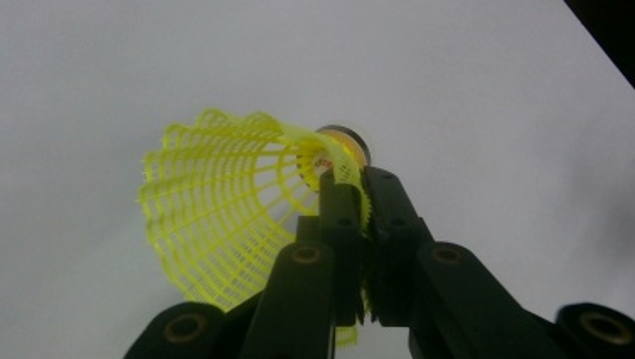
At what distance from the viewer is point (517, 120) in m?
0.307

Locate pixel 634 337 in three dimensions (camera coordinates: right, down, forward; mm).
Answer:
(47, 24, 54)

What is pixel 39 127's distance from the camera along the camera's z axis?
17.6 centimetres

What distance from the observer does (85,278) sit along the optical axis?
0.165m

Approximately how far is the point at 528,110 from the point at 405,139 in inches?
5.52

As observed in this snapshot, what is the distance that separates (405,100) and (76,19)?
8.29 inches

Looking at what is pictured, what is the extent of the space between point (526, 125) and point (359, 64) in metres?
0.160

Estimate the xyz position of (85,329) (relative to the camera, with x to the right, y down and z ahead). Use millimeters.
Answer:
(-102, 66, 159)

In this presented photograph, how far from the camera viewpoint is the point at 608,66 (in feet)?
1.259

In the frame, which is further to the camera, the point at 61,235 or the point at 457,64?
the point at 457,64

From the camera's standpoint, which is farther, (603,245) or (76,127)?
(603,245)

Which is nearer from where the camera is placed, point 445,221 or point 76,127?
point 76,127

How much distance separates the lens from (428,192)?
25.0 cm

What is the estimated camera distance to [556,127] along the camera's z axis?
1.061 feet

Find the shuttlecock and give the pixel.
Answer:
(223, 201)

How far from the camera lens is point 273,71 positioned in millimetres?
233

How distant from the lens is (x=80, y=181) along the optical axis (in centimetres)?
17.5

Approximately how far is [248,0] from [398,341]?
235 millimetres
